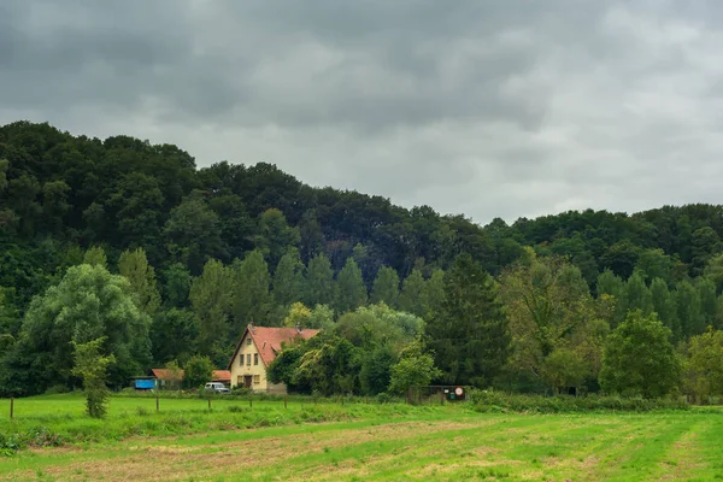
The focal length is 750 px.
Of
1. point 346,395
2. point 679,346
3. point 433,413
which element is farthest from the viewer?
point 679,346

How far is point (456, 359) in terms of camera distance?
5941 cm

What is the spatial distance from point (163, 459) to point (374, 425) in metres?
14.3

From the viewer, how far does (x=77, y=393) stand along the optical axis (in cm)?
6856

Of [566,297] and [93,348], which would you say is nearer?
[93,348]

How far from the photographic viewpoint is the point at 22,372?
73.4 metres

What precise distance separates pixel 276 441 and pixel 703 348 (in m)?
48.8

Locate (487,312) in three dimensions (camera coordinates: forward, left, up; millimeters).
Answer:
(61875, -10406, -5925)

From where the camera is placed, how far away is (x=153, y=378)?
79188mm

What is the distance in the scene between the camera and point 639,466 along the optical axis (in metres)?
19.3

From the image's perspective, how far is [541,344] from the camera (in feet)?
208

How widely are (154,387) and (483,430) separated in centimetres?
5443

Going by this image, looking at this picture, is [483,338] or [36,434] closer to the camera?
[36,434]

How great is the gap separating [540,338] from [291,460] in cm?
4532

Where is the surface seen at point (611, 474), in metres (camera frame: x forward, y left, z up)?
(18.08, -6.04, -5.63)

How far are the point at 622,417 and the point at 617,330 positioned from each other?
1293 centimetres

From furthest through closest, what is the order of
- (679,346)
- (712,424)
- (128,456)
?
(679,346), (712,424), (128,456)

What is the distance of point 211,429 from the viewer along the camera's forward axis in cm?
3325

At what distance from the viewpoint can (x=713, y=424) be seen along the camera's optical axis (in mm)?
34812

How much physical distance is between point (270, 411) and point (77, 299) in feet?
138

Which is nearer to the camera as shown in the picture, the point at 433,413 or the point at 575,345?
the point at 433,413

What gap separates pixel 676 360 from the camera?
53.2 m

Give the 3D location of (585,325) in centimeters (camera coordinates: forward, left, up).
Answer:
(6631, -1980, -752)
